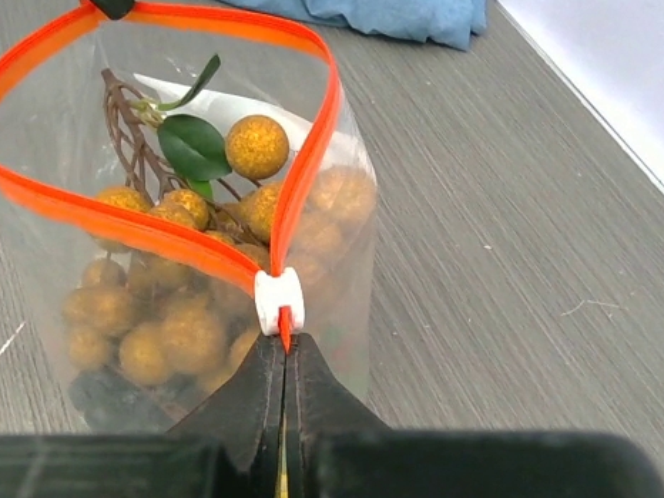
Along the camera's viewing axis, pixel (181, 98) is 24.7 centimeters out.
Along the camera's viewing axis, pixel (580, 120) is 60.4 centimeters out.
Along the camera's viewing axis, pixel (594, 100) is 62.8 centimeters out.
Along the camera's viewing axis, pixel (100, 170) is 27.0 centimeters out.
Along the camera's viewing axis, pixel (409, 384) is 40.0 centimeters out.
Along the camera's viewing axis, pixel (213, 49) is 24.7 centimeters out.
